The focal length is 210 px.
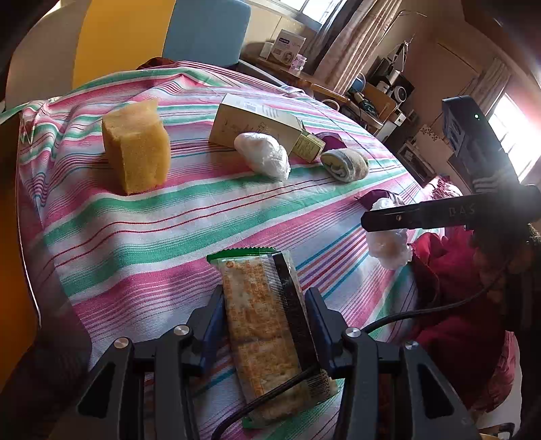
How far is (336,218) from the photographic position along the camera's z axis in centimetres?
21.5

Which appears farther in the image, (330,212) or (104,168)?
(330,212)

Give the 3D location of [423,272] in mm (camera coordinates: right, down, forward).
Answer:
(185, 42, 191)

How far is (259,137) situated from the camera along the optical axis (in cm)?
17.7

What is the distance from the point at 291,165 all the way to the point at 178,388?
0.250 meters

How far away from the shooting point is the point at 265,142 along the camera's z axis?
7.06 inches

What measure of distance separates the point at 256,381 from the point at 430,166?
2950 millimetres

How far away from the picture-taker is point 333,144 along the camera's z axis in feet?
1.008

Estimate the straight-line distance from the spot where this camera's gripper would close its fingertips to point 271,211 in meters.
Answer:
0.075

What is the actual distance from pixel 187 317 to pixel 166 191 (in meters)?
0.100

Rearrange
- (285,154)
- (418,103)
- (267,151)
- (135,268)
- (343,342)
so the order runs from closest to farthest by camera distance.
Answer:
(343,342)
(135,268)
(267,151)
(285,154)
(418,103)

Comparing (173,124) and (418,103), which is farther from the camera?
(418,103)

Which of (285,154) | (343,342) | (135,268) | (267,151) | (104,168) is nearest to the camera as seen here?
(343,342)

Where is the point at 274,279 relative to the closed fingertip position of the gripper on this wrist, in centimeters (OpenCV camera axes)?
(0.5, -1.1, -1.7)

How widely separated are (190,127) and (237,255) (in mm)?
190

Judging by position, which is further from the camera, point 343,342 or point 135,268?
point 135,268

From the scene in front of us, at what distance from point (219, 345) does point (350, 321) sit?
0.099 meters

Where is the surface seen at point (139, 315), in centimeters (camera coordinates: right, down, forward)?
(-6.6, 4.1, 8.8)

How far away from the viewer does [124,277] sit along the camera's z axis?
0.093 m

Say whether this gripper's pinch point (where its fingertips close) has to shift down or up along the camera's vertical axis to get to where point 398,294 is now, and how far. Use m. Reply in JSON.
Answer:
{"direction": "down", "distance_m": 0.027}

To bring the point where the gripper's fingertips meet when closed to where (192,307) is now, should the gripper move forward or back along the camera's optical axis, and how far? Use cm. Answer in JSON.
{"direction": "back", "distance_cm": 2.4}

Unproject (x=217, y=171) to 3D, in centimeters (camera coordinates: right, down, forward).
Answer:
(-4.6, -6.2, 18.6)

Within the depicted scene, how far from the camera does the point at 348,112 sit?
1.475 meters

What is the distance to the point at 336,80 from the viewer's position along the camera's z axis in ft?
3.793

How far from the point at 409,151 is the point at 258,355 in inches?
112.25

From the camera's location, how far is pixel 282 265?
4.66 inches

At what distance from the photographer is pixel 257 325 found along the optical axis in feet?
0.322
